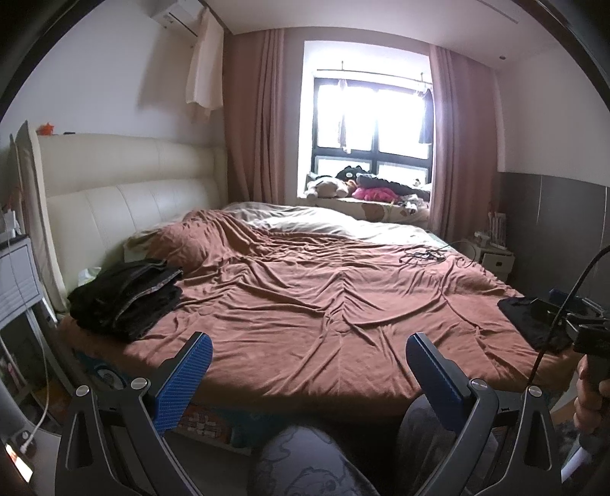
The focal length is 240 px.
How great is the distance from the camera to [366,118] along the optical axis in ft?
7.929

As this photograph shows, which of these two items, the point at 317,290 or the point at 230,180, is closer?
the point at 317,290

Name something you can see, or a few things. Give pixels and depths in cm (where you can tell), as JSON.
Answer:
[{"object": "white cabinet", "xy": [15, 282]}, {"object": "cream headboard", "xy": [114, 206], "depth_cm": 77.4}, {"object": "wrinkled brown sheet", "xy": [324, 305], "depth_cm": 67.4}]

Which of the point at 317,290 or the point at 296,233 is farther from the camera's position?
the point at 296,233

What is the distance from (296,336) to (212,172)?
175.0 cm

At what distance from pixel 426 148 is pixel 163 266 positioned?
305.1cm

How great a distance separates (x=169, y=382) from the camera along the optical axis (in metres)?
0.070

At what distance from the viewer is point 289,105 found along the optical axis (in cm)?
172.4

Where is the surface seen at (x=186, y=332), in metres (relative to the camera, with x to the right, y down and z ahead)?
(-0.299, 0.170, 0.513)

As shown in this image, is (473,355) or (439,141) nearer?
(473,355)

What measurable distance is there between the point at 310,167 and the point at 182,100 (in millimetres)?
1780

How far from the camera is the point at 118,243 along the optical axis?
0.793 metres

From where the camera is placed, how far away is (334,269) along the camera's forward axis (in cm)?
94.2

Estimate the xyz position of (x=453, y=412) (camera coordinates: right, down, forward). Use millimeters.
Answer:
(54, 54, 60)

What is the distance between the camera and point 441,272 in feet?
2.928

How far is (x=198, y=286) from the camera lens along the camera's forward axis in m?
0.770

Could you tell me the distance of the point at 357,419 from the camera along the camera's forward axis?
36.2 cm

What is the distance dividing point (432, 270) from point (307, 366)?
761 mm
